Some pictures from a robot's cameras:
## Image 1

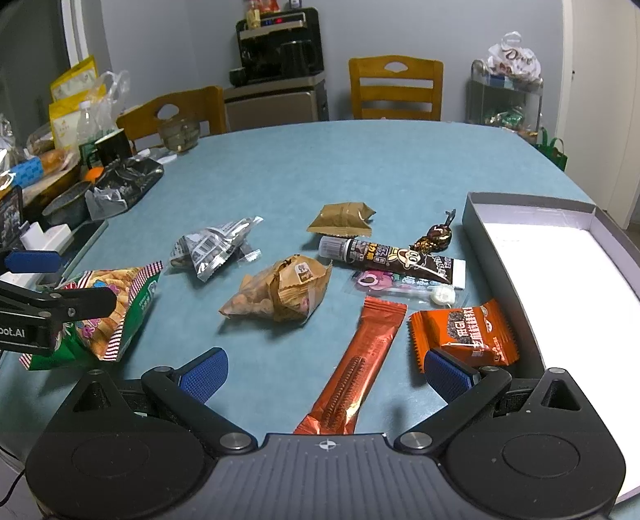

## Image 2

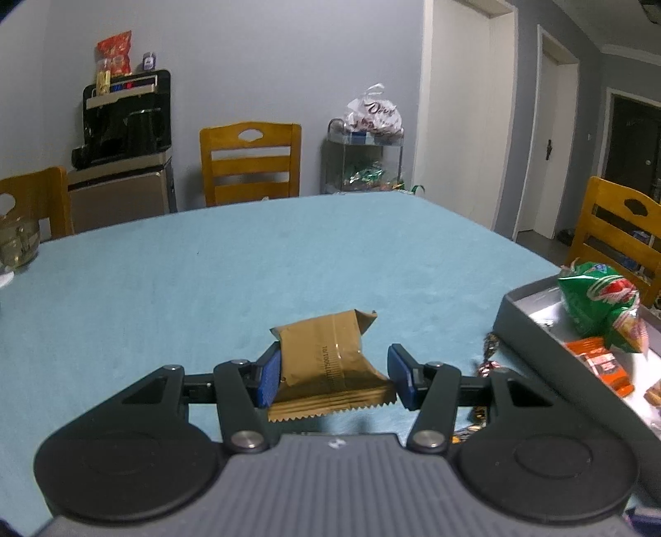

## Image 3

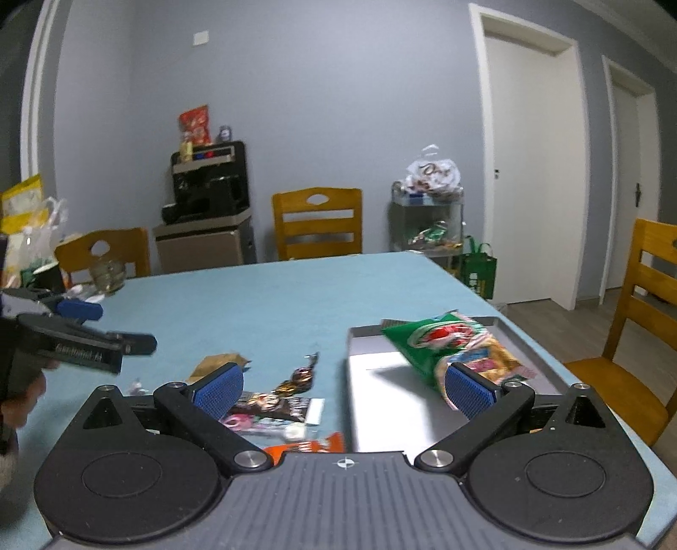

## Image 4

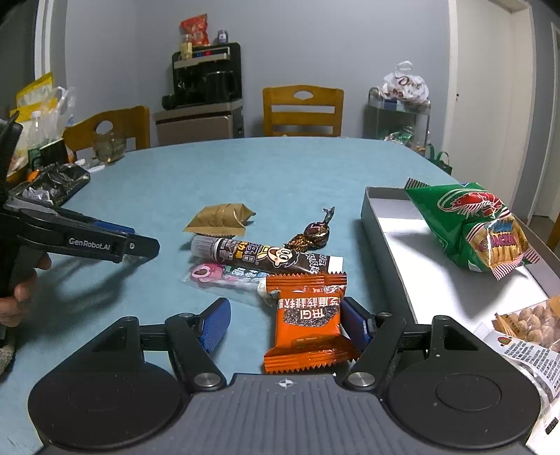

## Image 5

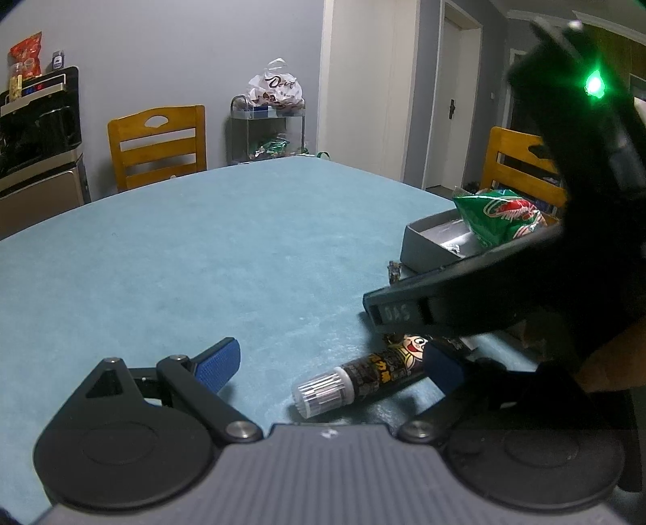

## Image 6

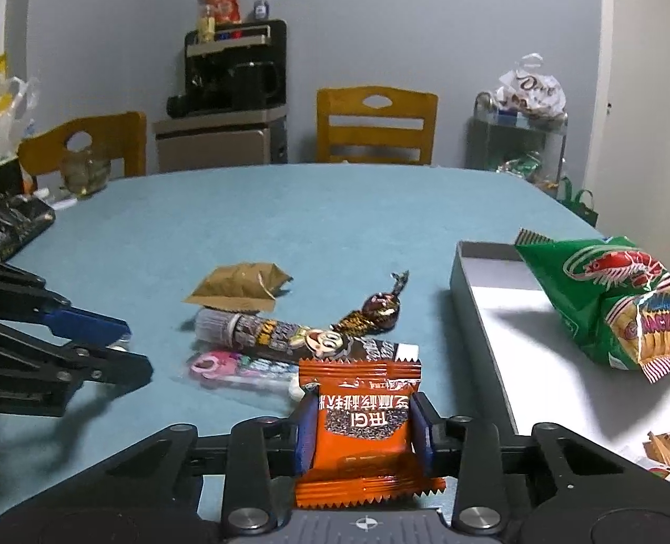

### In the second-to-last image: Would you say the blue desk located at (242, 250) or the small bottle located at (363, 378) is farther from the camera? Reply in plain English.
Of the blue desk located at (242, 250) and the small bottle located at (363, 378), the more distant from the viewpoint is the blue desk.

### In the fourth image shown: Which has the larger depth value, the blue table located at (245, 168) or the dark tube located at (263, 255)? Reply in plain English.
Of the two, the blue table located at (245, 168) and the dark tube located at (263, 255), the farther is the blue table.

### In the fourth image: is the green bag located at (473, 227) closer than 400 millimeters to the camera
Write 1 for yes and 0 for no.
1

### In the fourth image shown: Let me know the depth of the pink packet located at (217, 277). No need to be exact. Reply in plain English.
Measured from the camera, the pink packet located at (217, 277) is 208 millimeters away.

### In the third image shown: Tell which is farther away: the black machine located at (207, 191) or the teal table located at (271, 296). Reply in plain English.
Comparing how far the black machine located at (207, 191) and the teal table located at (271, 296) are from the camera, the farther is the black machine.

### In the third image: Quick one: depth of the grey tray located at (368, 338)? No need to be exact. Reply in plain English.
The range from the camera to the grey tray located at (368, 338) is 372 millimeters.

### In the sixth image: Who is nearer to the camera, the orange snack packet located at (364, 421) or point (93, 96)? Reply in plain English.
Of point (93, 96) and the orange snack packet located at (364, 421), the one nearer the lens is the orange snack packet located at (364, 421).

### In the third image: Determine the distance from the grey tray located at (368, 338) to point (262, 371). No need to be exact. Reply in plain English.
The actual distance between the grey tray located at (368, 338) and point (262, 371) is close to 132 millimeters.

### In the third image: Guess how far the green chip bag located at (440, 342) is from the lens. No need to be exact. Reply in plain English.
Looking through the camera, the green chip bag located at (440, 342) is about 281 millimeters away.

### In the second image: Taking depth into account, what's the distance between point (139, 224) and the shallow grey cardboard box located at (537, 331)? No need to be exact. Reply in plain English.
Going straight from point (139, 224) to the shallow grey cardboard box located at (537, 331) covers 591 millimeters.

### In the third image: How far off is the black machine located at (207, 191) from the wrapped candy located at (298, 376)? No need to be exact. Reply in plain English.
The Euclidean distance from the wrapped candy located at (298, 376) to the black machine located at (207, 191) measures 1381 millimeters.

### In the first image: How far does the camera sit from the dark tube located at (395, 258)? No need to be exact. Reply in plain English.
The camera is separated from the dark tube located at (395, 258) by 258 millimeters.

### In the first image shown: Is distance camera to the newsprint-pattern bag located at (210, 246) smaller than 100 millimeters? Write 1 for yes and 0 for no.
0

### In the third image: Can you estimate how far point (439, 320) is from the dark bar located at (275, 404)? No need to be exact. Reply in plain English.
A straight line from the dark bar located at (275, 404) to point (439, 320) would be 178 millimeters long.

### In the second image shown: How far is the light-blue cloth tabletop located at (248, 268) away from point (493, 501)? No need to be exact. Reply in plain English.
Between the light-blue cloth tabletop located at (248, 268) and point (493, 501), the distance is 337 millimeters.

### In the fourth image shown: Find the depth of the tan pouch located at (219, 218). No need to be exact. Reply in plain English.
The distance between the lens and the tan pouch located at (219, 218) is 247 millimeters.

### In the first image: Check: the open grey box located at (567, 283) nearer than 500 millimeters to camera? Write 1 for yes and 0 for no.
1

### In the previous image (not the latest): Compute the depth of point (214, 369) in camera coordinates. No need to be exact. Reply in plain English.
Point (214, 369) lies at roughly 122 millimeters from the camera.

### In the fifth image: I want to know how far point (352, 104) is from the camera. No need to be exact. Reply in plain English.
The image puts point (352, 104) at a depth of 1939 millimeters.

